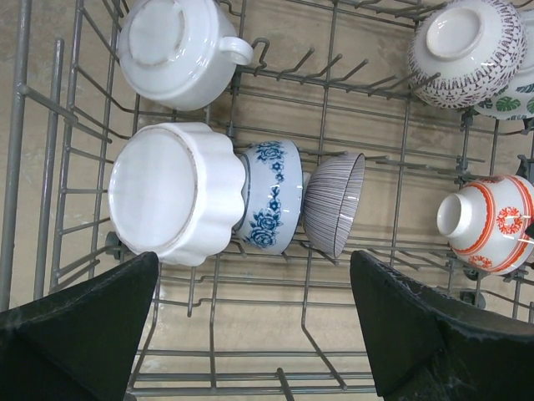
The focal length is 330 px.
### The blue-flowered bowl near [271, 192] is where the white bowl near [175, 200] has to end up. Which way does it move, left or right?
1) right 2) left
1

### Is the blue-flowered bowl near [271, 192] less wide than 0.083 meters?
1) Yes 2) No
1

